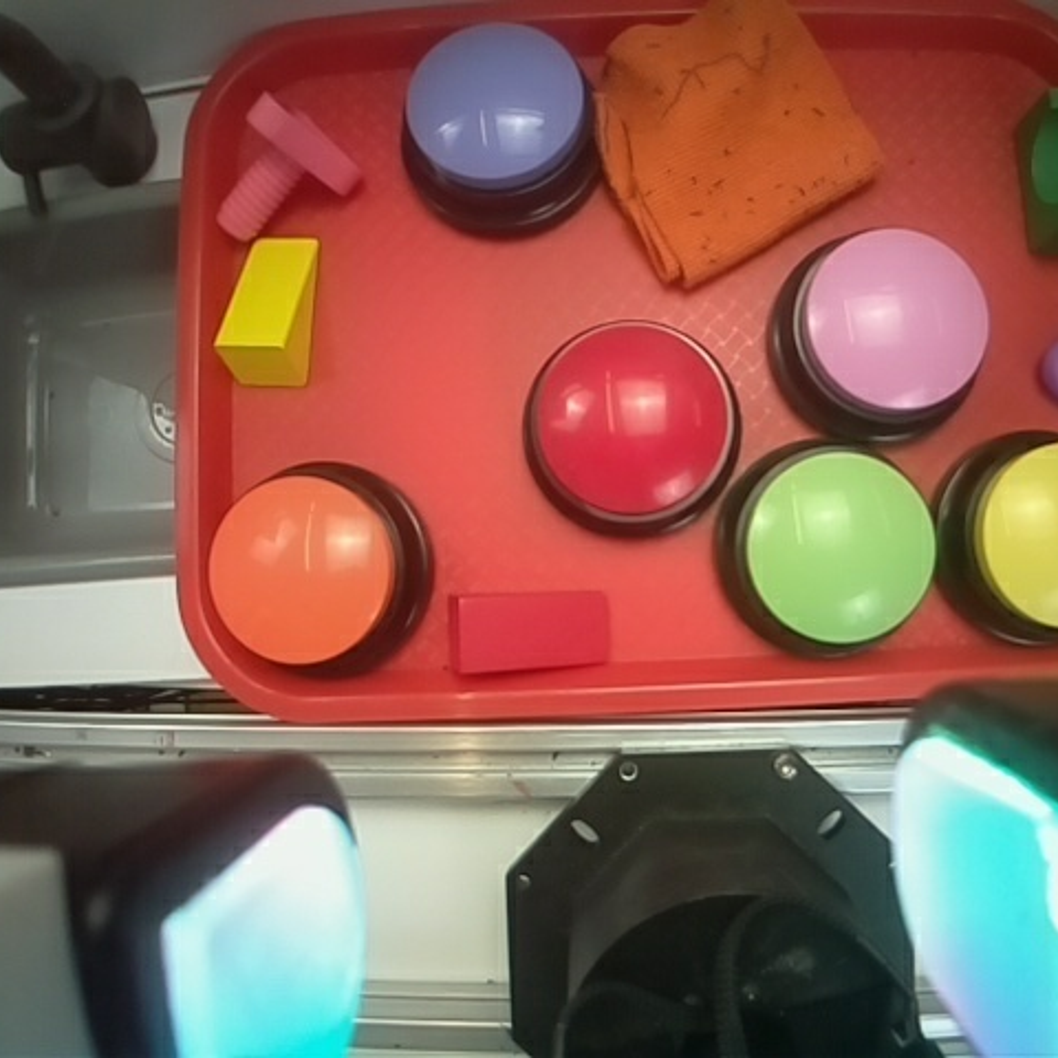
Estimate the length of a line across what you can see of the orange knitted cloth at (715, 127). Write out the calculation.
Real size ≈ 10.4 cm
Opposite edges: (612, 188), (829, 61)
Apparent size = √((829 − 612)² + (188 − 61)²) = 251 px
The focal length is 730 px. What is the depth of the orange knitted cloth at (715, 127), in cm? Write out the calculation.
Distance = focal length × real size ÷ apparent size = 730 × 10.4 ÷ 251 = 30.2 cm
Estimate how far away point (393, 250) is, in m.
0.31
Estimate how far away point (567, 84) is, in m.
0.28
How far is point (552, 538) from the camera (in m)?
0.30
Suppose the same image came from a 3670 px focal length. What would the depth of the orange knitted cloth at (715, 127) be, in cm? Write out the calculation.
Distance = focal length × real size ÷ apparent size = 3670 × 10.4 ÷ 251 = 152.1 cm
